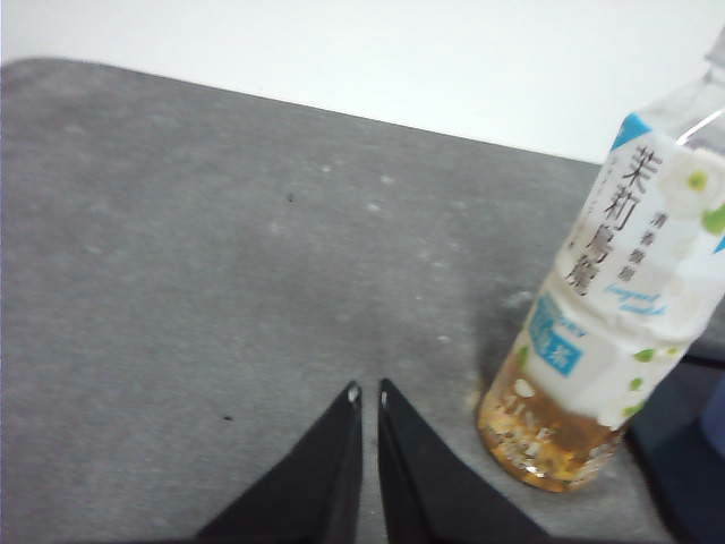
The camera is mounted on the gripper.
camera range to the jasmine bottle at x=619, y=328 - 199mm
more distant: the surface at x=513, y=299 or the surface at x=253, y=36 - The surface at x=253, y=36
the surface at x=84, y=118 z-depth - 497mm
the surface at x=385, y=31-the surface at x=436, y=215 closer to camera - The surface at x=436, y=215
est. distance the jasmine bottle at x=619, y=328 to the surface at x=159, y=41 - 627mm
